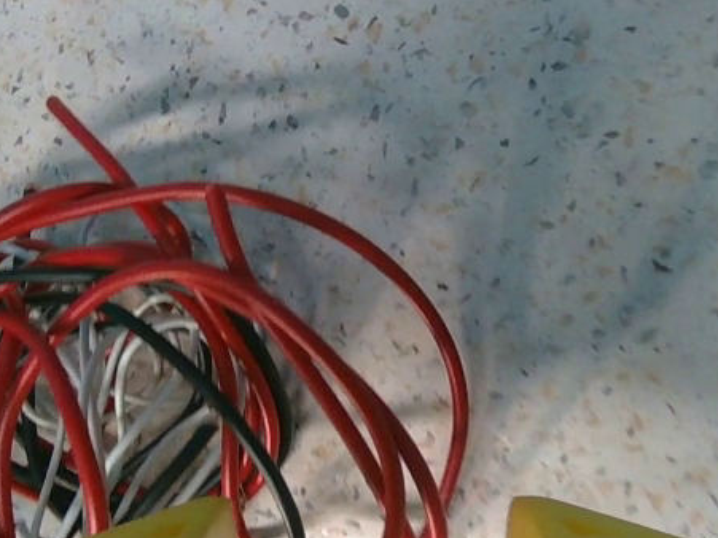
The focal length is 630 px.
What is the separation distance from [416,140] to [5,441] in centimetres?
10.0

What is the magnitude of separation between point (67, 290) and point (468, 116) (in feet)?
0.287

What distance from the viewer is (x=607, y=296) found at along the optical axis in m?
0.115

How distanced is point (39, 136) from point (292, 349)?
106mm

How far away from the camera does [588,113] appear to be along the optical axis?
0.114 meters

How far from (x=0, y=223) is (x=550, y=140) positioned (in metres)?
0.104

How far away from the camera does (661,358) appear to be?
11.2cm

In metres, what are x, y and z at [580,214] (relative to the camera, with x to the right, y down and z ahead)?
(0.041, -0.010, 0.116)

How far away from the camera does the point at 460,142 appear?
12.3 cm

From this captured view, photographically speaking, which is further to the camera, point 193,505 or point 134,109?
point 134,109

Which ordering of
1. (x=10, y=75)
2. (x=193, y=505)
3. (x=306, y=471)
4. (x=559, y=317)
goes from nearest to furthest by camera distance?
(x=193, y=505) < (x=559, y=317) < (x=306, y=471) < (x=10, y=75)

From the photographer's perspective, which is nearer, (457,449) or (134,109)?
(457,449)

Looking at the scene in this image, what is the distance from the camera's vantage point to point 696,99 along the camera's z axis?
107 millimetres

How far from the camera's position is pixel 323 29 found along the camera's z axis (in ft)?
0.433

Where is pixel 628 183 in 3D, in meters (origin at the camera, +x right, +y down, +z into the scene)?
(0.048, -0.015, 0.112)

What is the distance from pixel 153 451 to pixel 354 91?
0.092 metres

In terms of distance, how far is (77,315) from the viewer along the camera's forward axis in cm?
11.2

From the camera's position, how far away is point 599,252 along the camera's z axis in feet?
0.377

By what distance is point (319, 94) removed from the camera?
13.3 cm

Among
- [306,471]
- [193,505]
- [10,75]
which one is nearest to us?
[193,505]

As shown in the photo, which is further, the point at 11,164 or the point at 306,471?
the point at 11,164

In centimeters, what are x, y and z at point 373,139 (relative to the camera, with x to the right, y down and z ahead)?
(0.3, -2.7, 13.0)
